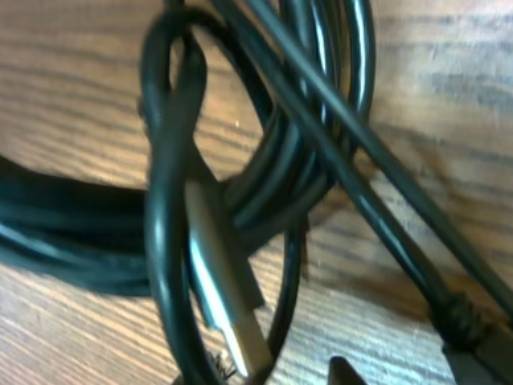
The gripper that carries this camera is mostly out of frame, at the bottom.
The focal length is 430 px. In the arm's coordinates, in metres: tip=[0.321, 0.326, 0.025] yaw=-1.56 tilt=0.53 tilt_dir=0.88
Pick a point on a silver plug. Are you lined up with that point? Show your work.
Silver plug: at (232, 307)
Going straight down, the gripper lands at: (326, 329)
Gap right in the image: about 0.005 m (as if seen from straight overhead; perspective puts the point's pixel left of the landing spot)
Gap up in the image: about 0.025 m
Image right, in the arm's axes = (cos(yaw), sin(yaw)) = (cos(-1.56), sin(-1.56)) = (0.011, -1.000)
Image up, in the arm's axes = (-sin(yaw), cos(yaw)) = (1.000, 0.011)
Move = gap right * image right + gap up * image up = 0.005 * (0.011, -1.000) + 0.025 * (1.000, 0.011) = (0.025, -0.005) m
Goal = tip + move = (0.321, 0.326) + (0.025, -0.005) = (0.346, 0.321) m
Length of the move = sqrt(0.025^2 + (-0.005)^2) = 0.025 m
Lined up (within 0.02 m)? 0.025 >= 0.02, so no
